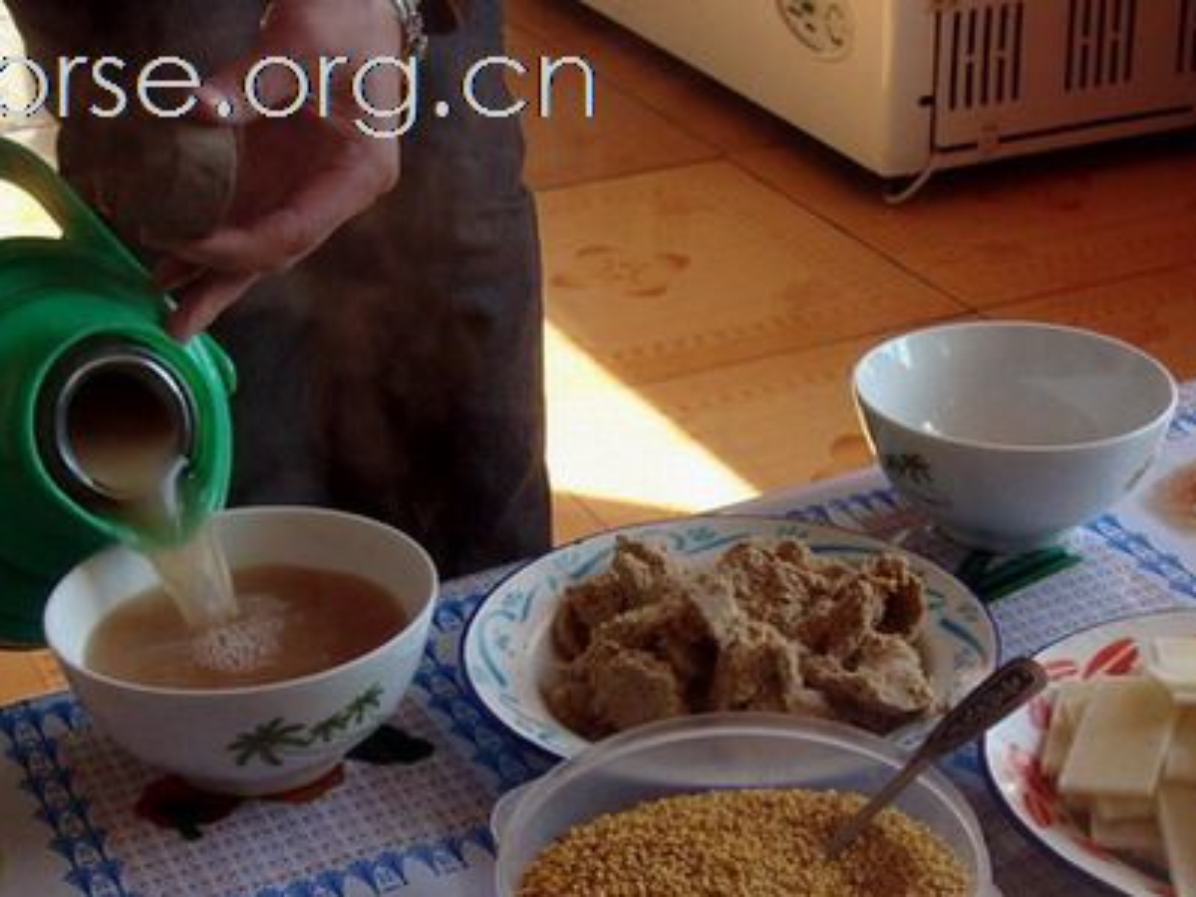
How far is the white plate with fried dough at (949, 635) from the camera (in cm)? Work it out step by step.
Edges: (462, 666), (978, 598)
Real span across the line of sight ≈ 22.1 cm
Span in pixels = √((978 − 462)² + (666 − 598)²) = 520 px
Focal length ≈ 1970 px
Distance from the camera = focal length × real span / span in pixels = 1970 × 22.1 / 520 = 83.7 cm
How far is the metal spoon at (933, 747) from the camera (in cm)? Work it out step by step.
Edges: (827, 839), (1039, 663)
Real span across the line of sight ≈ 10.3 cm
Span in pixels = √((1039 − 827)² + (839 − 663)²) = 276 px
Distance from the camera = focal length × real span / span in pixels = 1970 × 10.3 / 276 = 73.5 cm
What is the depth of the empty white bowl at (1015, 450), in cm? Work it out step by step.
Edges: (850, 394), (1179, 394)
Real span across the line of sight ≈ 17.2 cm
Span in pixels = 1179 − 850 = 329 px
Distance from the camera = focal length × real span / span in pixels = 1970 × 17.2 / 329 = 103.0 cm
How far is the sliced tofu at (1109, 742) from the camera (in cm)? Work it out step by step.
Edges: (1137, 677), (1093, 809)
Real span across the line of sight ≈ 5.4 cm
Span in pixels = √((1137 − 1093)² + (809 − 677)²) = 139 px
Distance from the camera = focal length × real span / span in pixels = 1970 × 5.4 / 139 = 76.5 cm
